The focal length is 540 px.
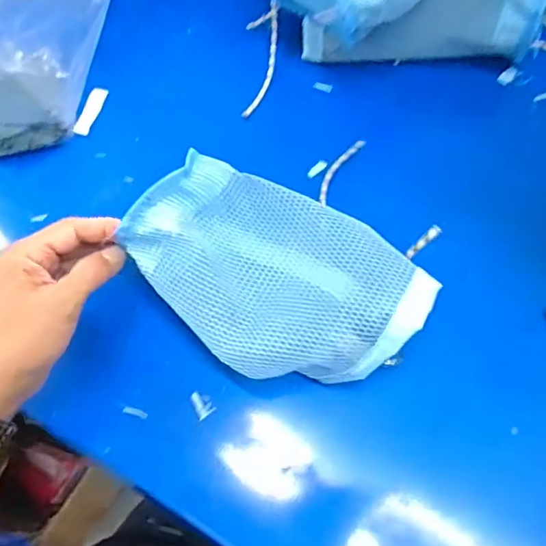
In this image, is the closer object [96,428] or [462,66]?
[96,428]

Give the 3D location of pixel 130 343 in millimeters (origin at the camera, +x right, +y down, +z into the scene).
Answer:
(-113, 56, 426)

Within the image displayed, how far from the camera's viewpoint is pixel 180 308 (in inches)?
14.77

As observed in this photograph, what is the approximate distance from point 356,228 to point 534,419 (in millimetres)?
196

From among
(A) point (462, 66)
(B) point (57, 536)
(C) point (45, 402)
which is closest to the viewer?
(C) point (45, 402)

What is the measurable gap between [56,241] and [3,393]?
101 mm

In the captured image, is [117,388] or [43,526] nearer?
[117,388]

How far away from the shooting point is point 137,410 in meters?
0.41

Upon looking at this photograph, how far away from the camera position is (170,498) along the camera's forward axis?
390 mm

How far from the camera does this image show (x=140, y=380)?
1.363 ft

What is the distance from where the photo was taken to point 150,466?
396 millimetres

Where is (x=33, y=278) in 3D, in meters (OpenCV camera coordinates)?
(-0.151, 0.003, 0.337)

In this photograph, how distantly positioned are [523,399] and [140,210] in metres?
0.31

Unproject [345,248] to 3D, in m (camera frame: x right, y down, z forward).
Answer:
(0.050, -0.017, 0.368)

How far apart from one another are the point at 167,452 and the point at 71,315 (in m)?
0.13

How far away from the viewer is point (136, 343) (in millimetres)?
425

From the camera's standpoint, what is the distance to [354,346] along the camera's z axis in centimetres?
34.7

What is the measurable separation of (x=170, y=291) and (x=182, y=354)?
70 mm

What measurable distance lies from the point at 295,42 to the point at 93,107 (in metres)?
0.21

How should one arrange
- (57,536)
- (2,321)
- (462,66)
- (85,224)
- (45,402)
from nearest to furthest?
(2,321) → (85,224) → (45,402) → (462,66) → (57,536)

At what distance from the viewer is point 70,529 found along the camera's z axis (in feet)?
2.98

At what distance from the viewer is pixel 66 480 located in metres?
0.94

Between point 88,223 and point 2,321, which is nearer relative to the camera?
point 2,321
